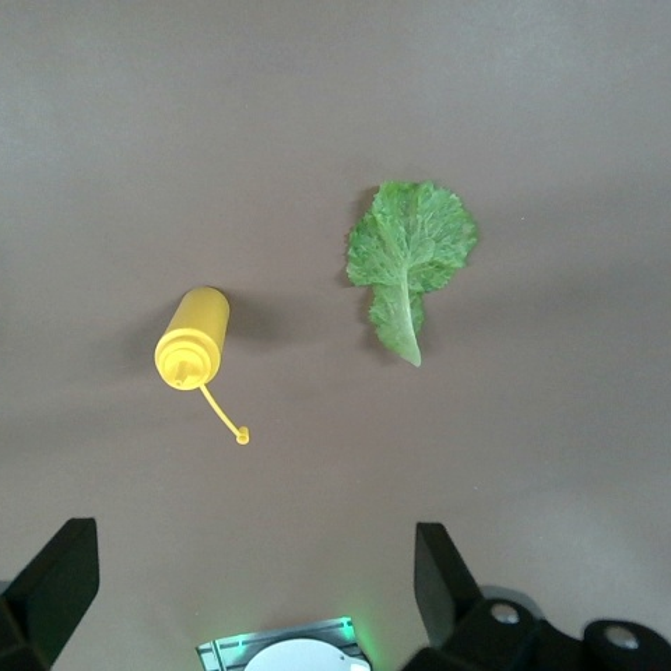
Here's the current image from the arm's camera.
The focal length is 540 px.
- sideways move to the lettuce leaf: Right: 12 cm
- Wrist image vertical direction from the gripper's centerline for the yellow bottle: Up
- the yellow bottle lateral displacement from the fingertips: Left: 6 cm
